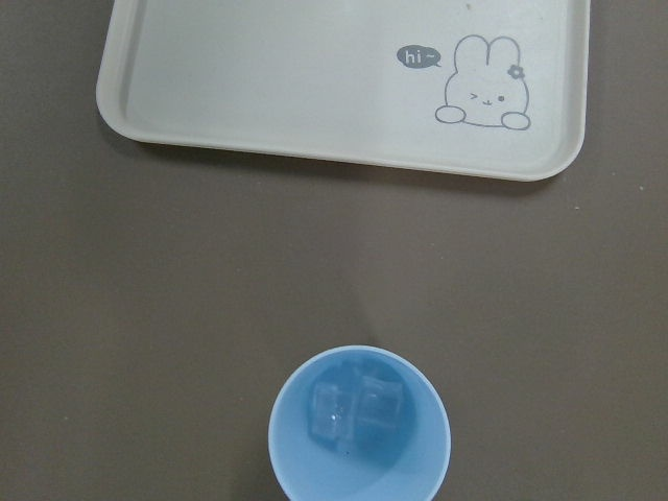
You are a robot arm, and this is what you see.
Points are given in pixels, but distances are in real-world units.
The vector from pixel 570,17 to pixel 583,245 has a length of 15.1 centimetres.
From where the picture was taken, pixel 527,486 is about 27.3 centimetres away.
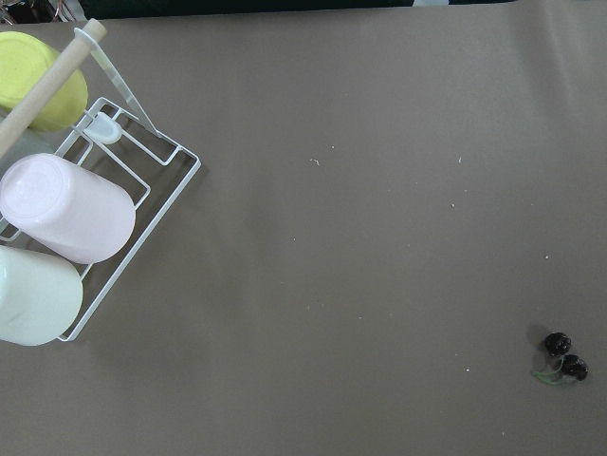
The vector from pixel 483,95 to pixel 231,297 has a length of 37.4 centimetres.
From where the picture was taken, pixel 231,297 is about 45.7 centimetres away.
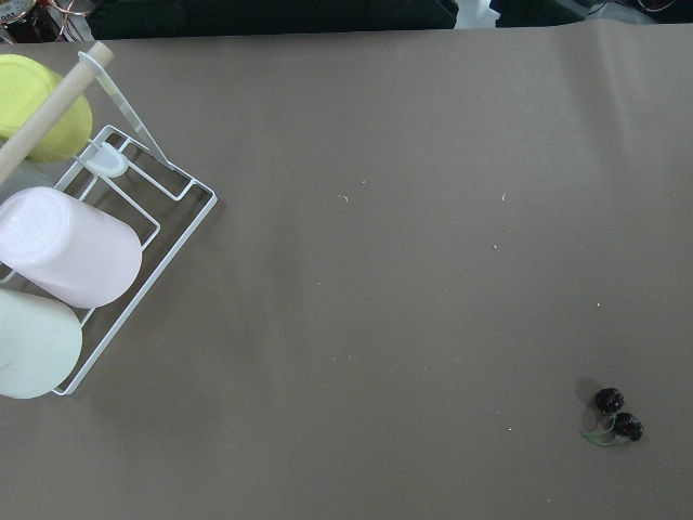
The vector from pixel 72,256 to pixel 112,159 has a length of 6.9 centimetres.
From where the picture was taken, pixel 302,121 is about 52.7 centimetres away.
